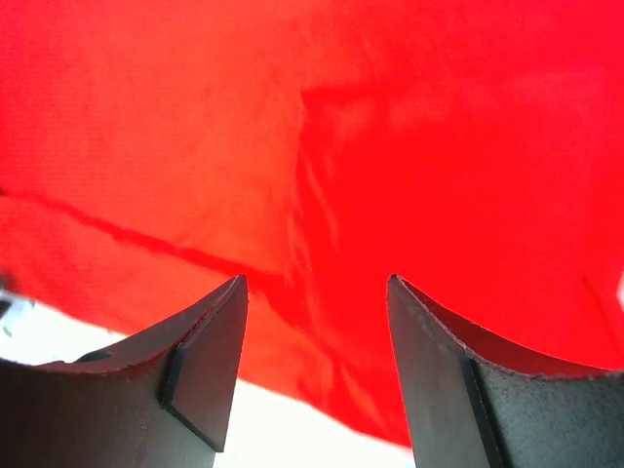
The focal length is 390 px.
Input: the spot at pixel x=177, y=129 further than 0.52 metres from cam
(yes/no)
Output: No
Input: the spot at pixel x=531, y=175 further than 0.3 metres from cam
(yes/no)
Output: No
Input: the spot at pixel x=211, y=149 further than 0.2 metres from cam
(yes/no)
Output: Yes
